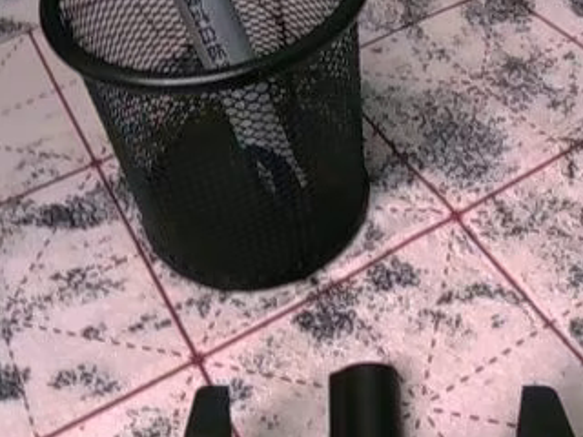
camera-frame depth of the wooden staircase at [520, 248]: Wooden staircase not found
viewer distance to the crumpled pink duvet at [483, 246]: No crumpled pink duvet in this image
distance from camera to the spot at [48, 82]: 32.6 centimeters
